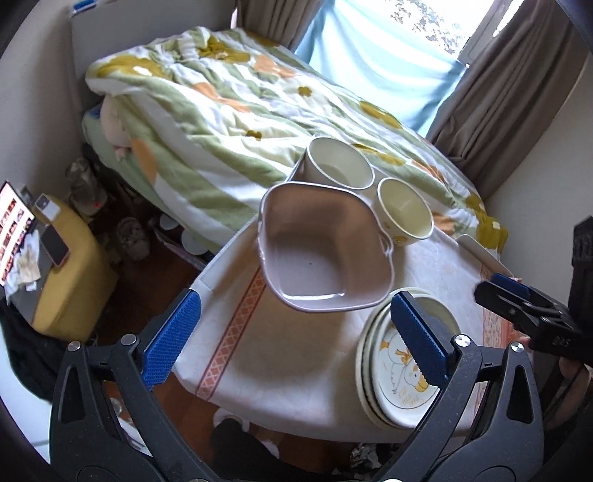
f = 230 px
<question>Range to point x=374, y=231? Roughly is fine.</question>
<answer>11 in</answer>
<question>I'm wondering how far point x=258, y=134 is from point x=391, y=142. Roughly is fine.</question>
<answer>25 in</answer>
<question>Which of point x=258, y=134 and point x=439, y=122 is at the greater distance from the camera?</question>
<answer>point x=439, y=122</answer>
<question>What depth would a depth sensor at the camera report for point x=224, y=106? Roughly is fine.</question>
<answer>22 in</answer>
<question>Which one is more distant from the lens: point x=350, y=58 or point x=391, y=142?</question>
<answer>point x=350, y=58</answer>
